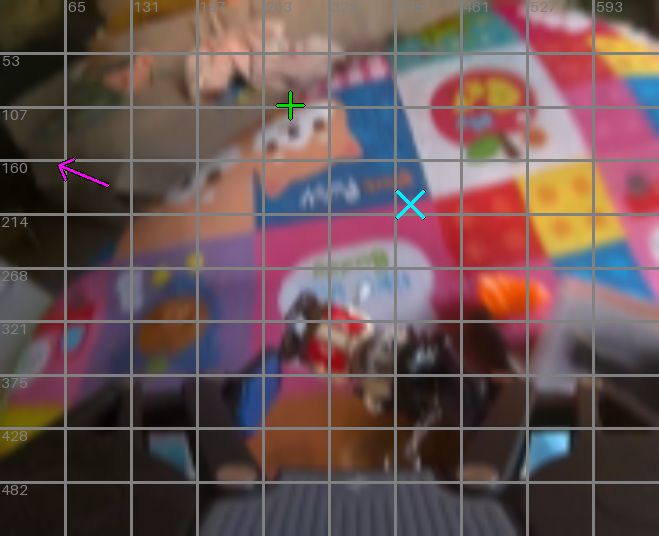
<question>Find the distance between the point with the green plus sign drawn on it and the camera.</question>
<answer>52.4 cm</answer>
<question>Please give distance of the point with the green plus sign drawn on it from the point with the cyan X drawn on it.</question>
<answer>23.1 cm</answer>
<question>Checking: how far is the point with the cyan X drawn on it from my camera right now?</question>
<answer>42.3 cm</answer>
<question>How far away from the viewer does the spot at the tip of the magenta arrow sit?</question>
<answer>137.7 cm</answer>
